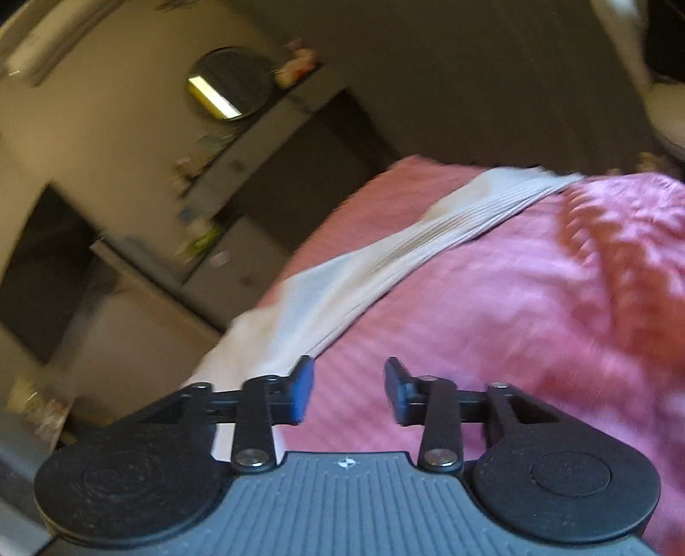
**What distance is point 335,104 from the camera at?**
1.42 meters.

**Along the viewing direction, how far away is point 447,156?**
1.20 meters.

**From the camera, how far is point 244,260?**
1.26 meters.

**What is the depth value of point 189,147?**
1.32 meters.

